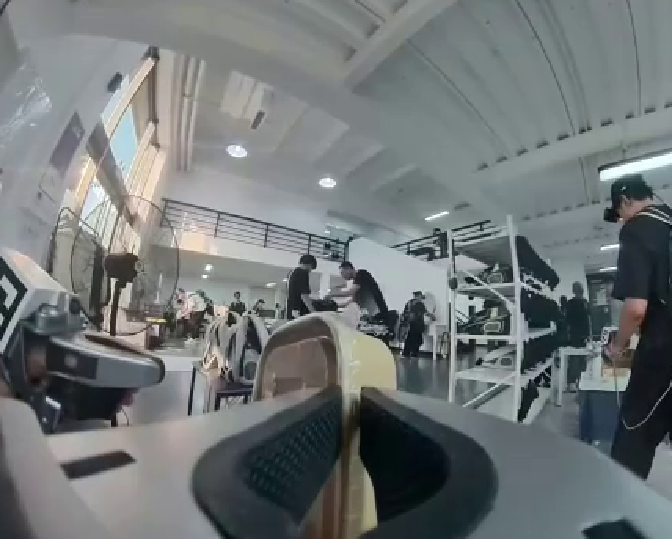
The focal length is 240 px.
[INFO] the container at 322,354 depth estimate: 0.13 m
[INFO] the surface at 572,316 depth estimate: 2.39 m
[INFO] the surface at 438,146 depth estimate: 2.01 m
[INFO] the surface at 222,299 depth estimate: 6.24 m
[INFO] the surface at 154,129 depth estimate: 3.84 m
[INFO] the surface at 558,399 depth estimate: 1.96 m
